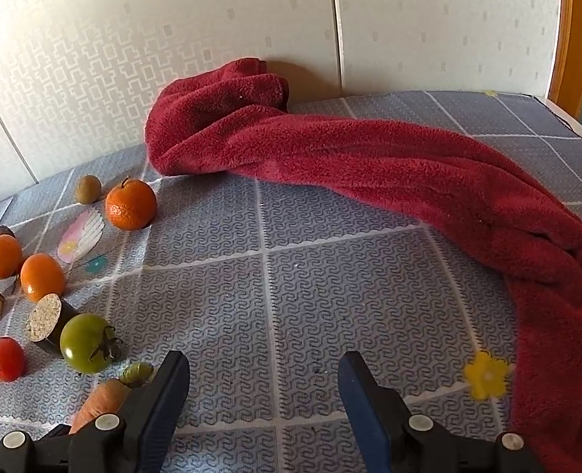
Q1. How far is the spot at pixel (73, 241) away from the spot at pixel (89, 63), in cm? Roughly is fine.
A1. 19 cm

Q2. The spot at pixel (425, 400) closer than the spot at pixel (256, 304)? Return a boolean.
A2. True

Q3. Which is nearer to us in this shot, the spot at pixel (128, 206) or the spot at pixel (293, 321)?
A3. The spot at pixel (293, 321)

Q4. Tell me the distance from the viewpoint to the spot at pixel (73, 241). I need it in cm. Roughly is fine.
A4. 23 cm

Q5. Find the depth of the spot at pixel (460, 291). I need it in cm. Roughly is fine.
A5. 17 cm

